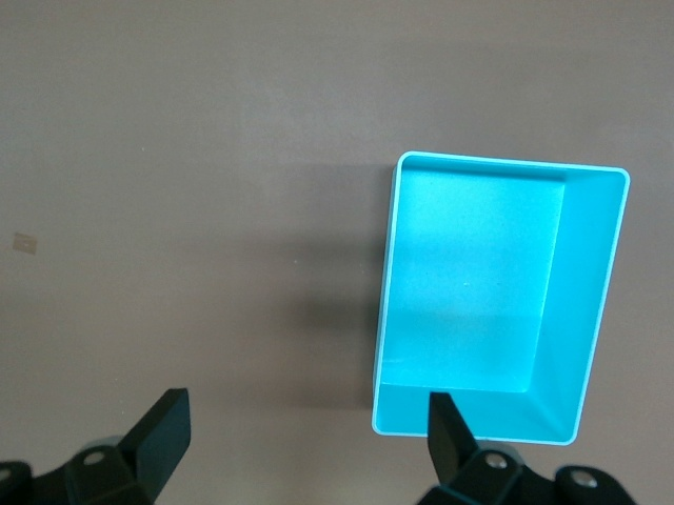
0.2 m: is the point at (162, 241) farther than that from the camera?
Yes

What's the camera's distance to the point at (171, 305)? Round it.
0.54 m

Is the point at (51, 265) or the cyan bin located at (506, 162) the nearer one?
The cyan bin located at (506, 162)

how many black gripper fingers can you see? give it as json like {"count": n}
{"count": 2}

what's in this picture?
an empty bright blue rectangular bin sits on a plain grey-brown surface, with two black gripper fingers poking in at the bottom edge.

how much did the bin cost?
i can't tell its price from a photo.

